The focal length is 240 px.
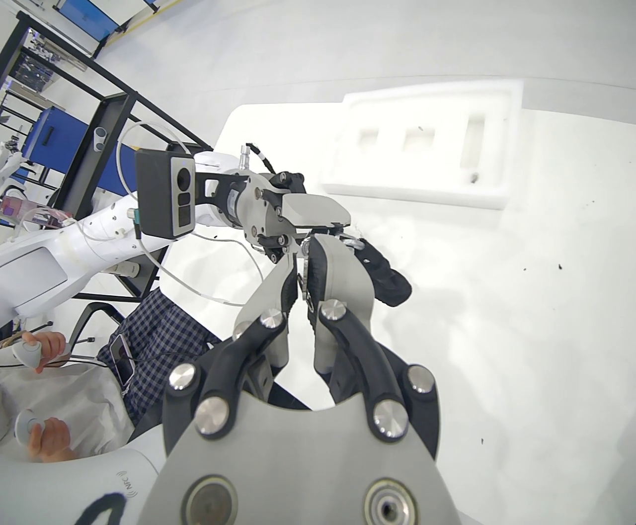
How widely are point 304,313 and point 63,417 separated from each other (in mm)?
698

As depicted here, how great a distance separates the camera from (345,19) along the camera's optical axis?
4.757ft

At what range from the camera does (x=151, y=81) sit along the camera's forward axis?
8.462ft

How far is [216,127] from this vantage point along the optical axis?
176.2cm

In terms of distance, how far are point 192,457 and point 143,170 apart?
0.649 ft

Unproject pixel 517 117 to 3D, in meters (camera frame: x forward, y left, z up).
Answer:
(0.337, -0.312, 0.206)

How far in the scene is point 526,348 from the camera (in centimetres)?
30.0

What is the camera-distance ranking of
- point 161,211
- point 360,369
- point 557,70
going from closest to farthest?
point 360,369 → point 161,211 → point 557,70

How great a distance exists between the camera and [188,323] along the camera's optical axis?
0.67 metres

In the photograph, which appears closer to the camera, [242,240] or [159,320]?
[242,240]

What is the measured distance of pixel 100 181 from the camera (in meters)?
1.59

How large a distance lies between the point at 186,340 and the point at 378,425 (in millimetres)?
746

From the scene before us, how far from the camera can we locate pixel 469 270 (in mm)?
354

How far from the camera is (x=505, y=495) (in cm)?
26.6

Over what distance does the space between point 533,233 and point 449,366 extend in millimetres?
229

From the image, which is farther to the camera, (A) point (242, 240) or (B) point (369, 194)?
(A) point (242, 240)

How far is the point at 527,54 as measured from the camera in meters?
0.91

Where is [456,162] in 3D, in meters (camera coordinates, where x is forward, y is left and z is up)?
(0.371, -0.230, 0.145)

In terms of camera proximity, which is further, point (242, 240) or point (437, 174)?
point (242, 240)

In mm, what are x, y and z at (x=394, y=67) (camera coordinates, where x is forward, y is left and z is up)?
(1195, -427, 968)

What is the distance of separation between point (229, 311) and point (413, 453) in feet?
1.77

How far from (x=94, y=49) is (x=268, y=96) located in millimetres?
4960

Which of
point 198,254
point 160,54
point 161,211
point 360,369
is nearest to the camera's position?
point 360,369
